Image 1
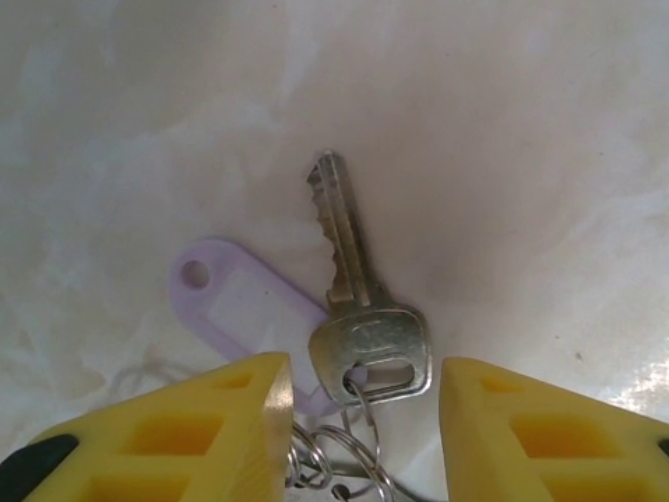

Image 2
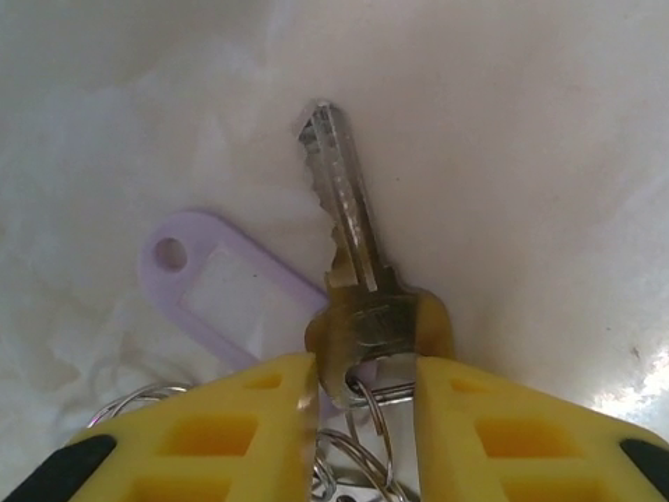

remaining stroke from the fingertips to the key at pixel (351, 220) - 10 millimeters
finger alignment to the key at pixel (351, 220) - left 3 millimeters / up 26 millimeters
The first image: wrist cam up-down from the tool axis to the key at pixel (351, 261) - up 8 millimeters
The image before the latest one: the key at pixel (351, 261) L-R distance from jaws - left 3 millimeters
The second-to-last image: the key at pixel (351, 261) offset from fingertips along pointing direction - 24 millimeters
